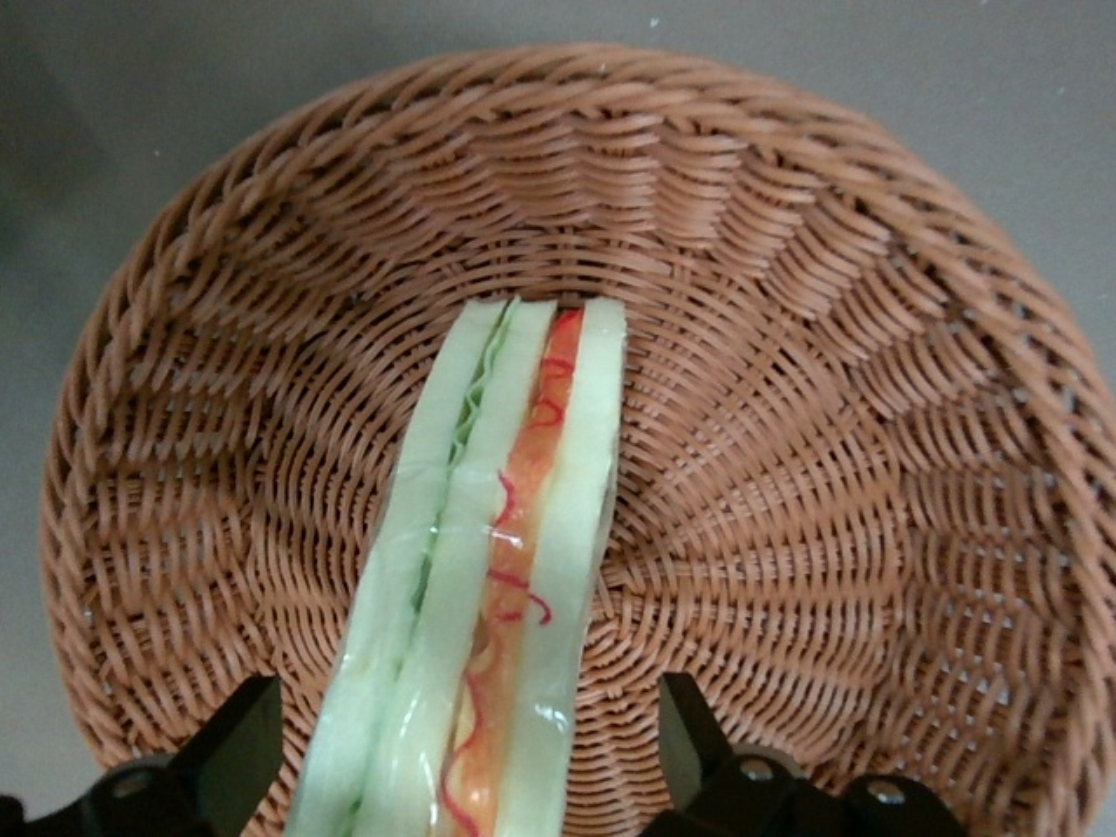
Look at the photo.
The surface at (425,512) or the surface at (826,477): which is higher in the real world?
the surface at (425,512)
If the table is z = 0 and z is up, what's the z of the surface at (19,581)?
0.0 centimetres
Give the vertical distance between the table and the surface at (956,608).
2.8 centimetres
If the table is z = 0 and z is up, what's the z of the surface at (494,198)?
3.0 centimetres
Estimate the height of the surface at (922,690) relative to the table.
2.5 centimetres
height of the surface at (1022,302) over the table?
5.8 centimetres
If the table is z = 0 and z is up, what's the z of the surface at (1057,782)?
5.9 centimetres
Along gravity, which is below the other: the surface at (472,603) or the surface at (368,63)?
the surface at (368,63)
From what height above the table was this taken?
22.0 centimetres
